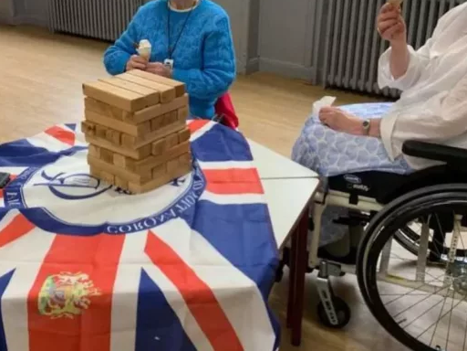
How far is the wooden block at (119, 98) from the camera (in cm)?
143.6
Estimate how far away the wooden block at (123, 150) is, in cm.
144.7
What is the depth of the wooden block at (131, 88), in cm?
146.4
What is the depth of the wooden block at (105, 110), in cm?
148.0
